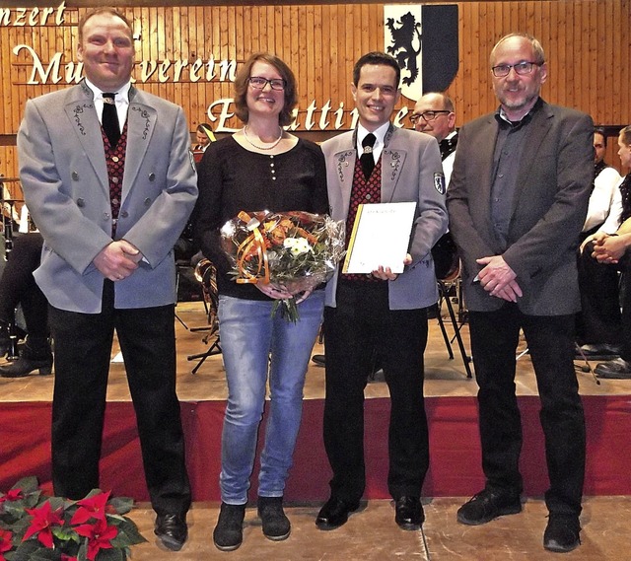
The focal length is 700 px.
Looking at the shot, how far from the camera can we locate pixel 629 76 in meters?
10.6

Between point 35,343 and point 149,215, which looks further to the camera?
point 35,343

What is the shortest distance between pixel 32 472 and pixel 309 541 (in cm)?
128

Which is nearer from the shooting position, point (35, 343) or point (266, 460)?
point (266, 460)

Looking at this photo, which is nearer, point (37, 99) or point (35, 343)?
point (37, 99)

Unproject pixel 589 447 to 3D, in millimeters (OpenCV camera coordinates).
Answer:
(1177, 717, 3010)

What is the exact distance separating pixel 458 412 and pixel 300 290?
3.75 ft

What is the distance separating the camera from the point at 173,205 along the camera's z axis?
7.75 ft

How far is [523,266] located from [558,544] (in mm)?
973

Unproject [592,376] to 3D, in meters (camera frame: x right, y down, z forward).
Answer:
(1.43, 0.50, 3.63)

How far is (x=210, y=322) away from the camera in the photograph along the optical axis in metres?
5.49

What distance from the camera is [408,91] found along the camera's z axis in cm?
1047

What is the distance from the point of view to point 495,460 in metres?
2.68

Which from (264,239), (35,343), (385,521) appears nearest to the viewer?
(264,239)

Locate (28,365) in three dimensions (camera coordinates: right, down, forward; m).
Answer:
(-1.59, 0.47, 3.86)

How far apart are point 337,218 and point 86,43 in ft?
3.43

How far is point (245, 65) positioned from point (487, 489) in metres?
1.83

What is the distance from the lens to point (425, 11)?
1027cm

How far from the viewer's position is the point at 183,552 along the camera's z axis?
8.14 ft

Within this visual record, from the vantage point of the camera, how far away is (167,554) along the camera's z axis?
97.3 inches

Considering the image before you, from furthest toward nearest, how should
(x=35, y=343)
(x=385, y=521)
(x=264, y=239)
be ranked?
1. (x=35, y=343)
2. (x=385, y=521)
3. (x=264, y=239)

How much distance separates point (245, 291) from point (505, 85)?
3.84 feet

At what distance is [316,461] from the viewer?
3.03 meters
